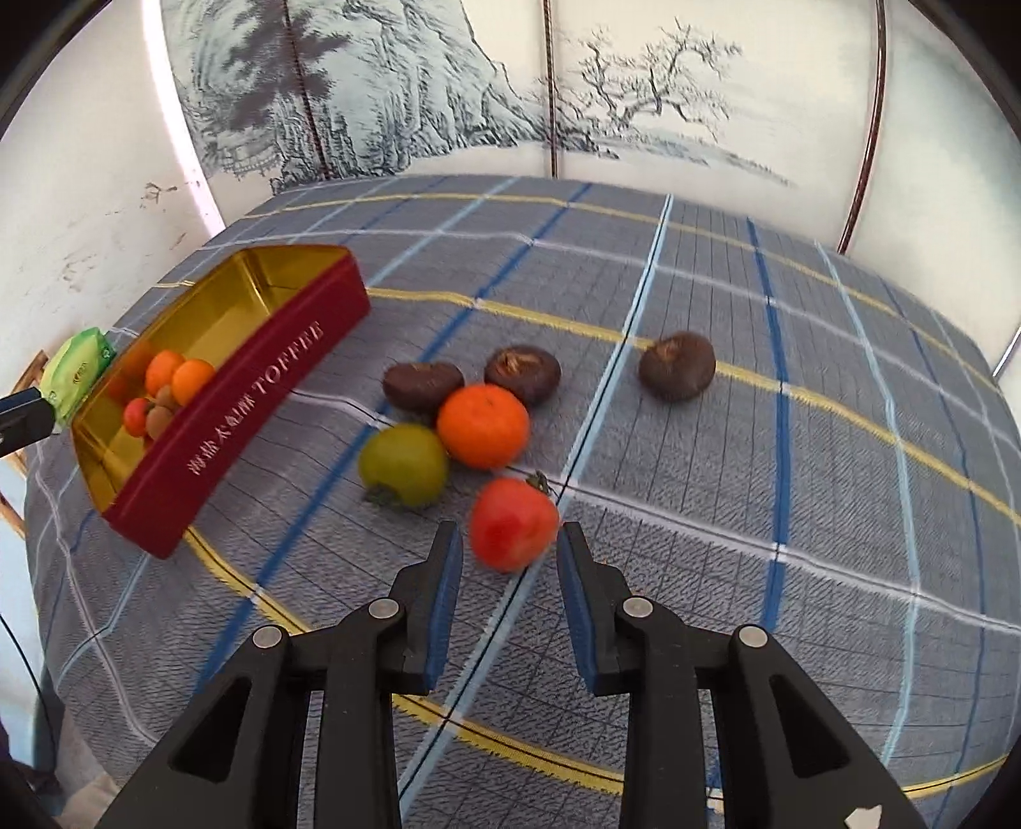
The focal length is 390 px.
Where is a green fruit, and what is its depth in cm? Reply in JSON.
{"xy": [404, 464], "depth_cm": 14.6}
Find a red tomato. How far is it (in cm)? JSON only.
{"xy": [512, 533], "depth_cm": 13.1}
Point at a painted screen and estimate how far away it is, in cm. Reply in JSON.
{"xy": [511, 96], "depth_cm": 45.5}
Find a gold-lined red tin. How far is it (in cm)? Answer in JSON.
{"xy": [268, 383], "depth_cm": 20.0}
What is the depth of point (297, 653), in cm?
6.5
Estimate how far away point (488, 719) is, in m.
0.112
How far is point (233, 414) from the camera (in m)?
0.181
